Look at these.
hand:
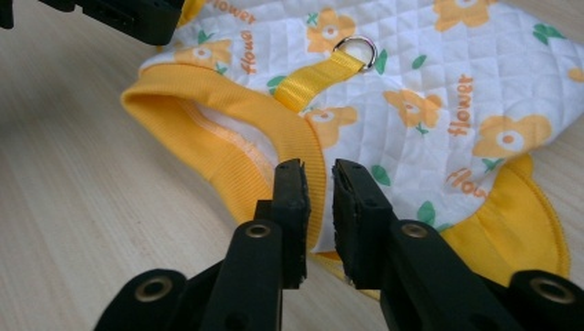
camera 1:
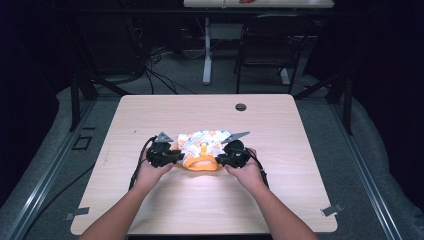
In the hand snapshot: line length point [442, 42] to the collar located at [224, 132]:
12 cm
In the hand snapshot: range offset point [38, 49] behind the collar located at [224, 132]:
10 cm
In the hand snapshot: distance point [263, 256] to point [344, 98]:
10 cm
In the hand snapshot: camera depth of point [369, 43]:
16 cm
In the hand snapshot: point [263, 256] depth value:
6 cm
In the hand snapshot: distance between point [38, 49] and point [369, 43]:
26 cm
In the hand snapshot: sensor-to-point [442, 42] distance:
15 cm
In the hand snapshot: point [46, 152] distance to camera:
20 cm
